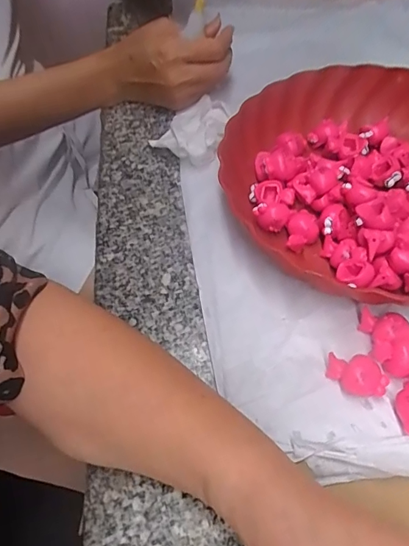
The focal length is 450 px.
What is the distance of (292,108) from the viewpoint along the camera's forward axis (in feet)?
1.36

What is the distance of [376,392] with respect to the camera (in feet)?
0.90

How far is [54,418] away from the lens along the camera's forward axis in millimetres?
264

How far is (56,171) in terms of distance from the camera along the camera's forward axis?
619 mm

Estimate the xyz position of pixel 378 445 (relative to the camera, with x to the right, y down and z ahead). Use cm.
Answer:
(10.2, 10.2, 26.5)

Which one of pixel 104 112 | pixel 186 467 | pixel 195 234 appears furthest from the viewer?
pixel 104 112

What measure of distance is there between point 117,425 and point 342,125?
326 millimetres

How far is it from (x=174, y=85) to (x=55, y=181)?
26.4 cm

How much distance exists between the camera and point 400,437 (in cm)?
26.7

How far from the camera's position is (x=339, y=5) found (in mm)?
544

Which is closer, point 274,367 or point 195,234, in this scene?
point 274,367

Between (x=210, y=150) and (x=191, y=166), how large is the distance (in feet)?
0.07

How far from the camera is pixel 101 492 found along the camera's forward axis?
273 mm

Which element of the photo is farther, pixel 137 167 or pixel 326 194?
pixel 137 167

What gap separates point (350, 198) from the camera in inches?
13.34

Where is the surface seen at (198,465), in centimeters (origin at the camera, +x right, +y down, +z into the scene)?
(-0.3, 9.5, 22.3)

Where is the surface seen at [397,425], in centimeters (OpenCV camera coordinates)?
(11.7, 9.3, 27.4)

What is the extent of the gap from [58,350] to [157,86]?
301 mm

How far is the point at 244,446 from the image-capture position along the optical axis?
22.0cm

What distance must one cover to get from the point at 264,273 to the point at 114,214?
0.14 m

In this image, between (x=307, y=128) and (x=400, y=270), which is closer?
(x=400, y=270)

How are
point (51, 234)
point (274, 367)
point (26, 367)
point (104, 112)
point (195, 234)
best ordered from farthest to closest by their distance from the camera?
1. point (51, 234)
2. point (104, 112)
3. point (195, 234)
4. point (274, 367)
5. point (26, 367)

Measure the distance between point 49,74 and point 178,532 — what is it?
40.2 centimetres
